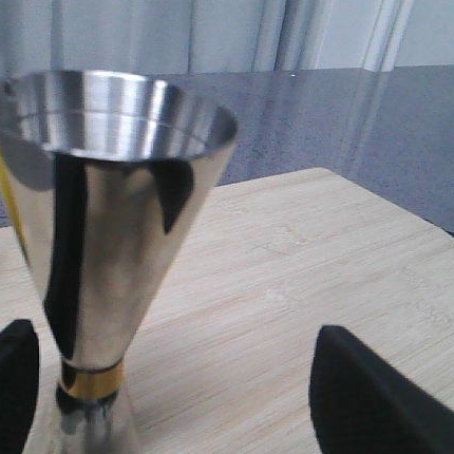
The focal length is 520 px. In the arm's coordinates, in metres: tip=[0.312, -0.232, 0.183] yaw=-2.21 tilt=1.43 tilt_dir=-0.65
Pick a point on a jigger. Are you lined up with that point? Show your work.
Jigger: pixel (108, 159)
Going straight down, the gripper lands at: (178, 357)
Offset right in the picture: about -0.019 m
Offset up in the picture: about -0.020 m, after correcting for the viewing angle (in raw pixels, the point is above the landing spot)
Picture right, in the arm's axes = (cos(yaw), sin(yaw)) = (cos(-2.21), sin(-2.21)) = (-0.597, -0.803)
Picture up, in the arm's axes = (-sin(yaw), cos(yaw)) = (0.803, -0.597)
Move = offset right * picture right + offset up * picture up = -0.019 * (-0.597, -0.803) + (-0.020) * (0.803, -0.597) = (-0.005, 0.027) m
Goal = tip + move = (0.312, -0.232) + (-0.005, 0.027) = (0.307, -0.205) m
Distance to move = sqrt((-0.005)^2 + 0.027^2) = 0.027 m
Lined up (within 0.02 m)? 0.027 >= 0.02, so no
